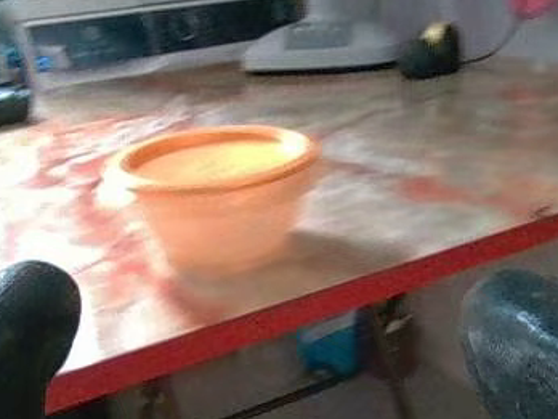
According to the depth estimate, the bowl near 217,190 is 12.8 inches from the camera.
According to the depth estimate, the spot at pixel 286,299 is 12.6 inches from the camera.
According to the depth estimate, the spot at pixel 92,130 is 25.1 inches from the camera.
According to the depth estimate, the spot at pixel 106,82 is 33.8 inches from the camera.
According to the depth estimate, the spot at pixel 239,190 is 12.9 inches from the camera.
